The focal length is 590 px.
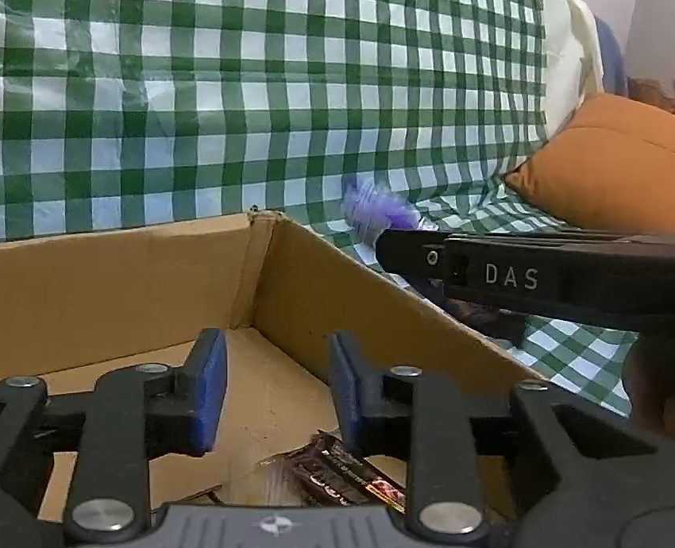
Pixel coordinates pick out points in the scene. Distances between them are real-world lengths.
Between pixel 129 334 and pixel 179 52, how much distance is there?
1.045 ft

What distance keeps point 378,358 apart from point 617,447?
33.1 centimetres

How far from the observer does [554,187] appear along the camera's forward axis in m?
1.039

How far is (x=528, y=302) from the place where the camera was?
0.164 m

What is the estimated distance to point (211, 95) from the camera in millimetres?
602

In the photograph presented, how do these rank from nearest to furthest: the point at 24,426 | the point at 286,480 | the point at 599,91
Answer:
the point at 24,426, the point at 286,480, the point at 599,91

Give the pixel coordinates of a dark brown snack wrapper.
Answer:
(345, 476)

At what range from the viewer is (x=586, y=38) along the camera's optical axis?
3.983 ft

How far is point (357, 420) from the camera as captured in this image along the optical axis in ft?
0.333

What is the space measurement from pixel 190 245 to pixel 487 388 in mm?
222

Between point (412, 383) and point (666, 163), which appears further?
point (666, 163)

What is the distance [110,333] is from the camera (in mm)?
392

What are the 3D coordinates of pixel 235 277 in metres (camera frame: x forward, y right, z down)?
(0.452, -0.078, 0.003)

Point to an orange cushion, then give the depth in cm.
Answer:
(638,170), 97.4 cm

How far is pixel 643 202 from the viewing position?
3.081 ft

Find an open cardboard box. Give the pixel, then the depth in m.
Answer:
(75, 289), 0.353 m

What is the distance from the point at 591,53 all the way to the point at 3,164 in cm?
125.6

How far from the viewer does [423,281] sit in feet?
0.731

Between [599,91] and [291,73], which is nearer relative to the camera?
[291,73]

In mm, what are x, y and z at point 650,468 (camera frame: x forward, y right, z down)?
(68, 42, 27)
